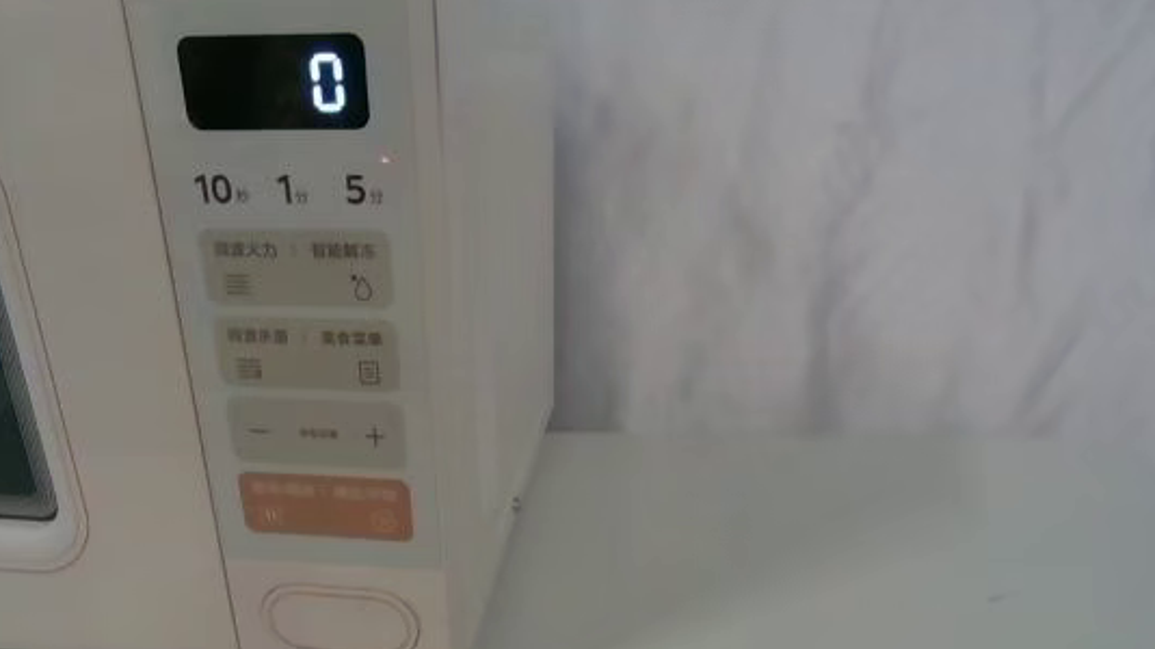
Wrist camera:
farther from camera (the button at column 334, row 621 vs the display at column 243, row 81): button
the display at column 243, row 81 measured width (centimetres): 2
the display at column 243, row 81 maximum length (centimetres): 5
